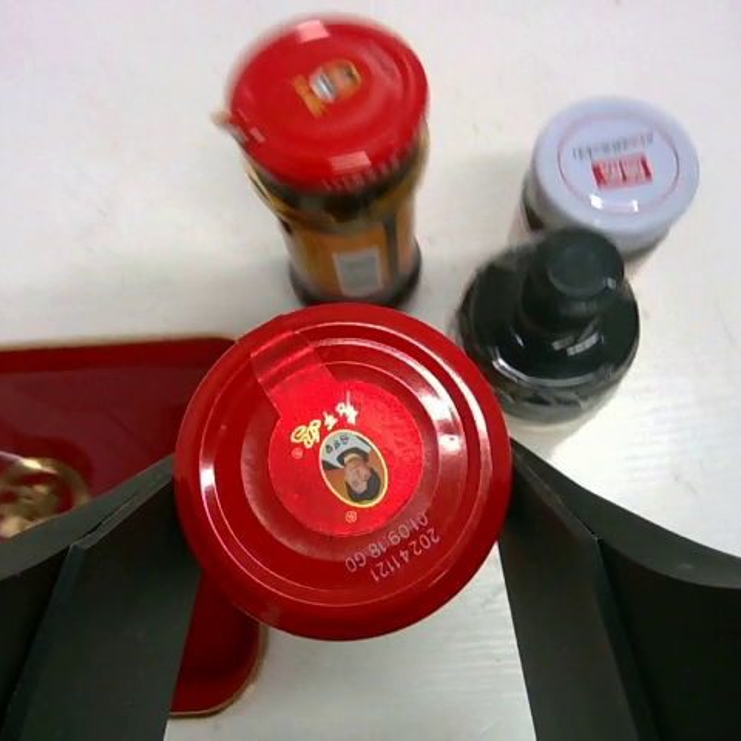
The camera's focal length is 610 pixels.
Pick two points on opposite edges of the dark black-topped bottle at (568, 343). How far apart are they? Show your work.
Real span ≈ 5.7 cm
Opposite edges: (508, 250), (604, 399)
Apparent span = √((604 - 508)² + (399 - 250)²) = 177 px
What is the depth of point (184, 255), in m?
0.33
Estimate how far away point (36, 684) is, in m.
0.07
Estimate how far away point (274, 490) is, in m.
0.11
